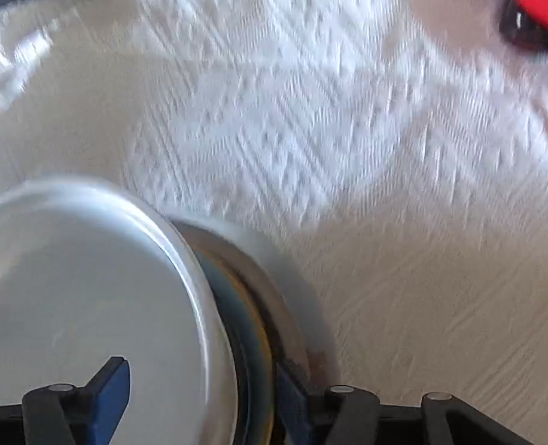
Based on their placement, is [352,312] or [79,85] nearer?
[352,312]

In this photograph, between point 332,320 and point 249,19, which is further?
point 249,19

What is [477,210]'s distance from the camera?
0.778 ft

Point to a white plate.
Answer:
(72,289)

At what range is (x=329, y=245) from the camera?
24.9cm

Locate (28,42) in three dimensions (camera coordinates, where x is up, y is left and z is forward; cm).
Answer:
(16.0, 20.1, 31.7)

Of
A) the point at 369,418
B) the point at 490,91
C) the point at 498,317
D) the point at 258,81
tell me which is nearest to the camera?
the point at 369,418

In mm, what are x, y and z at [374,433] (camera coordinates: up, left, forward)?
(-38, -20, 75)

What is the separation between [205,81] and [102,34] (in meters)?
0.097

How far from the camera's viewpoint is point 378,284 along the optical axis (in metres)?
0.235

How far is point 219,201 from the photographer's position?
277 mm

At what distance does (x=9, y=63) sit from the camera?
0.326 m

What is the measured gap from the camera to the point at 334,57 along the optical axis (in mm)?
288

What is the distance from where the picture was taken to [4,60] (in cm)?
32.7

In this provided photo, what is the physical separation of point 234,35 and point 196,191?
0.124m

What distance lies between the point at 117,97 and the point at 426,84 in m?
0.224

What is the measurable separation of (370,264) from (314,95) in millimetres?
118

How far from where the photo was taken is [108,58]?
0.317 metres
